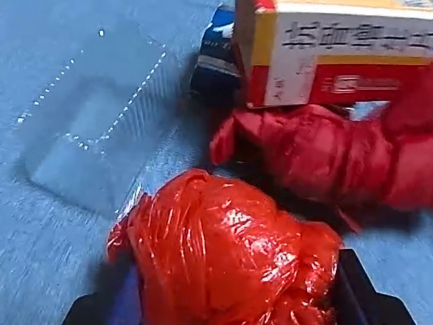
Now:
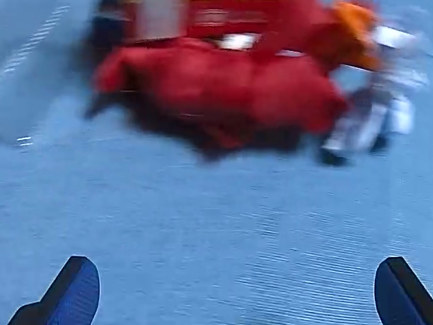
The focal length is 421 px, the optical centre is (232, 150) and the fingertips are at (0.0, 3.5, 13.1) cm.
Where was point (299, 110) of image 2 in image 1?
out of view
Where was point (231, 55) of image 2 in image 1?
[364, 130]
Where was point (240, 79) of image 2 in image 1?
[373, 158]
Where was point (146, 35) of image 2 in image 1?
[269, 101]
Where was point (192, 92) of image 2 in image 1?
[323, 172]
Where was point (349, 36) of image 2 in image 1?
out of view
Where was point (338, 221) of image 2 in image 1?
out of view
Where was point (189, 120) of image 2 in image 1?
[315, 202]
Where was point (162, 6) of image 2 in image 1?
[290, 69]
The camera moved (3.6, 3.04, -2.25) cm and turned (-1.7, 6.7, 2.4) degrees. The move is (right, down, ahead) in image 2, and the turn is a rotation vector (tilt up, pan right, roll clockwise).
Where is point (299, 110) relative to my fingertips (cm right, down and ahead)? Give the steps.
In image 1: out of view, so can't triangulate
Depth ≈ 20.5 cm
Right of the camera = (x - centre x) * depth / focal length = (299 - 232) * 20.5 / 421 = 3.3 cm
Down from the camera = (y - centre y) * depth / focal length = (110 - 150) * 20.5 / 421 = -1.9 cm
Offset = (right, down, depth) - fingertips = (3.3, -1.9, 20.5) - (0.0, 3.5, 13.1) = (3.3, -5.4, 7.4) cm
Between the fingers? no
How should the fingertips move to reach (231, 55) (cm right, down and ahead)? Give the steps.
In image 1: (364, 130)
Lens distortion: small
With the camera's turn undone = (364, 130) rotated by (1.7, -6.7, -2.4) degrees = (311, 114)
Disparity in x = 311 - 231 = 80 px
Pixels from centre = 311 - 232 = 79 px
Depth = (focal length * move right - pixels from centre * move ahead) / disparity = (421 * 3.6 - 79 * (-2.25)) / 80 = (1515.6 - (-177.75)) / 80 = 1693.35 / 80 = 21.2 cm
Right of the camera = (x - centre x) * depth / focal length = (231 - 232) * 21.2 / 421 = -0.1 cm
Down from the camera = (y - centre y) * depth / focal length = (55 - 150) * 21.2 / 421 = -4.8 cm
Offset = (right, down, depth) - fingertips = (-0.1, -4.8, 21.2) - (0.0, 3.5, 13.1) = (-0.1, -8.3, 8.1) cm
Between the fingers? no
